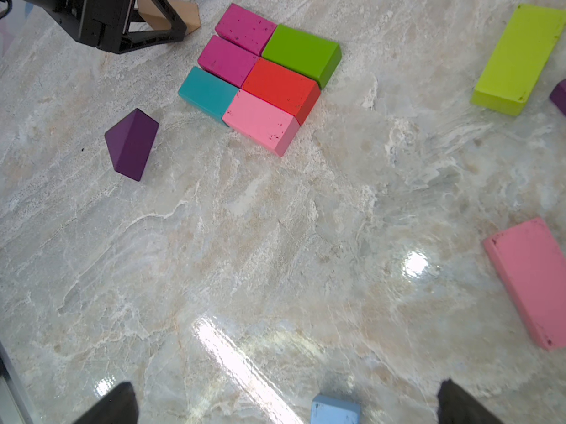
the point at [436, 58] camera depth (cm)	22.3
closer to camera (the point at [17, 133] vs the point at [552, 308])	point at [552, 308]
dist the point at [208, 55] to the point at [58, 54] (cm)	25.4
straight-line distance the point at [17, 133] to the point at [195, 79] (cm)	27.8
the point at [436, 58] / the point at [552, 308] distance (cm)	16.8
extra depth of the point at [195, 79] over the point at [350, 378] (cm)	9.2
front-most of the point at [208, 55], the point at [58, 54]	point at [208, 55]
